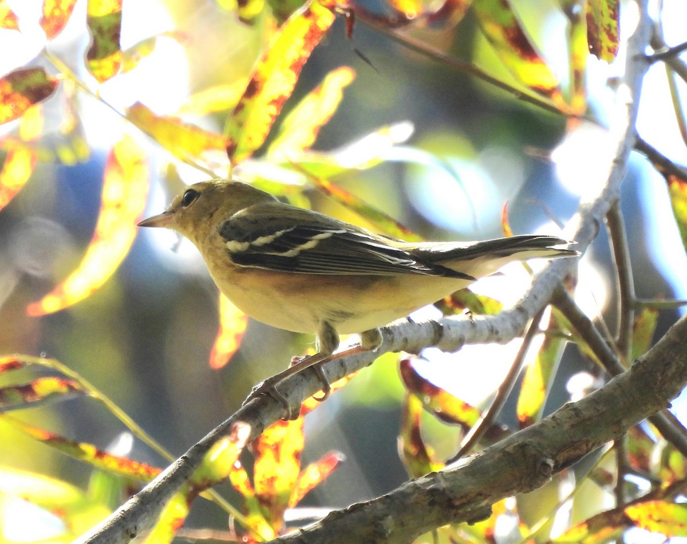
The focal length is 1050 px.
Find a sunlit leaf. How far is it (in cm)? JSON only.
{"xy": [107, 228], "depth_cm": 28.0}
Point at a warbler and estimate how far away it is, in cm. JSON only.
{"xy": [327, 265], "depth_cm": 31.0}
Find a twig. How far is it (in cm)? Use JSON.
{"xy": [622, 279], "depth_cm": 30.4}
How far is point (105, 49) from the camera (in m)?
0.258
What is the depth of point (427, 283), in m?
0.302
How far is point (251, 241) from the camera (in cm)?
33.2
